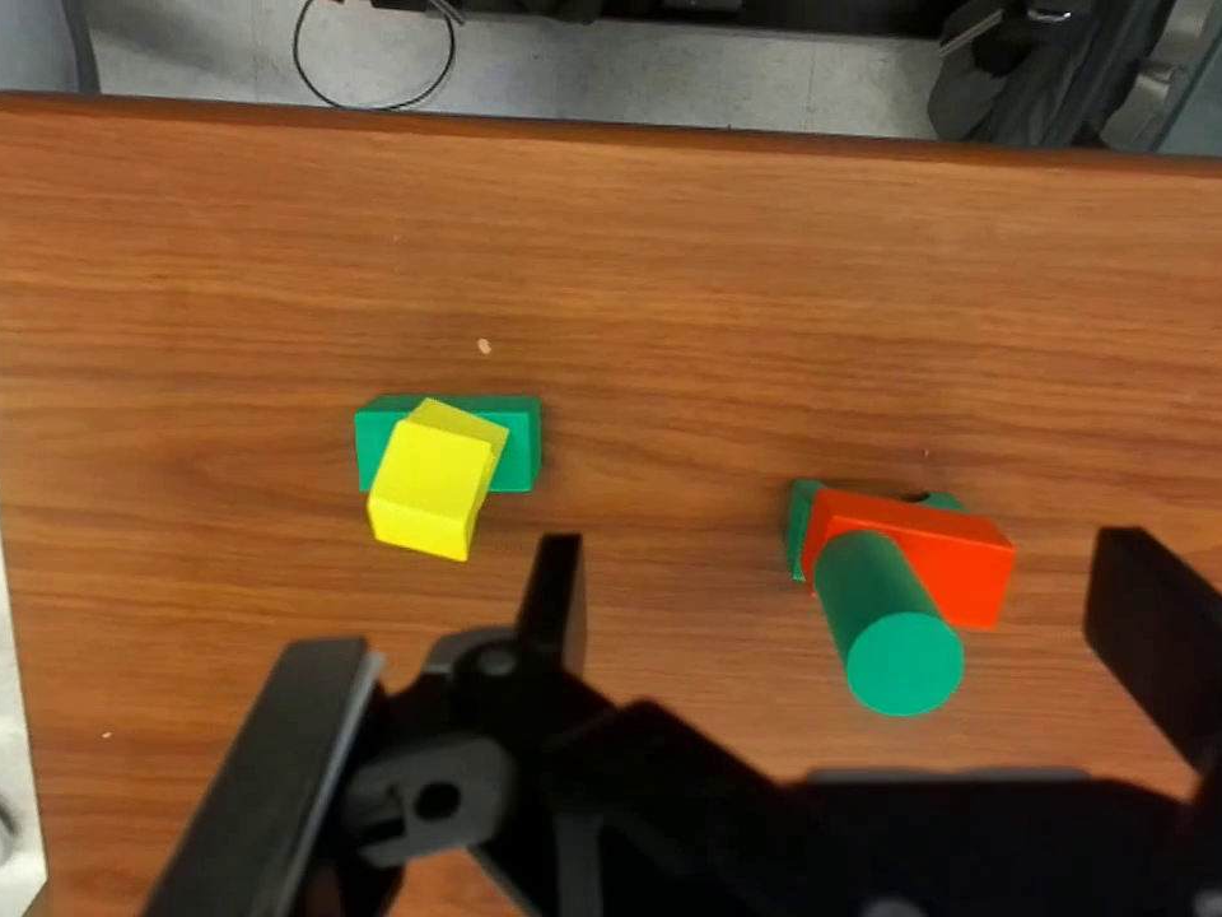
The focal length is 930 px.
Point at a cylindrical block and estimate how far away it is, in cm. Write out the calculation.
Pixel: (896, 641)
Endpoints: (839, 652), (927, 594)
Span in the image = √((927 - 839)² + (652 - 594)²) = 105 px
Actual span ≈ 2.9 cm
Depth = focal length · actual span / span in the image = 930 · 2.9 / 105 = 25.7 cm
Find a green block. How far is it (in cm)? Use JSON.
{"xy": [512, 412], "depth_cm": 32.5}
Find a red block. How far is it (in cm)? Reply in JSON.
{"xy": [959, 552], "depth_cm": 30.0}
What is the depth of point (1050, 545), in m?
0.364
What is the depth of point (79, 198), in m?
0.334
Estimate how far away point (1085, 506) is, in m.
0.359
